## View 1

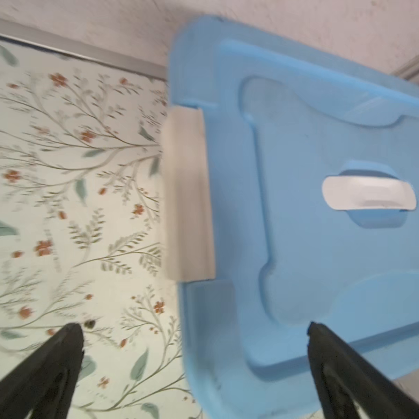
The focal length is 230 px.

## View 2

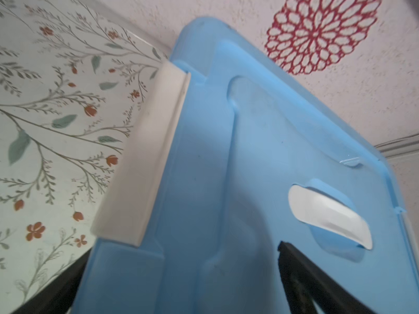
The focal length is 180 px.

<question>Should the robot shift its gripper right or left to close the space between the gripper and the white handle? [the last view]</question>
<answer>Right</answer>
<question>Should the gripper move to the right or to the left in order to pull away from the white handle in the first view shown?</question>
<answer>Left</answer>
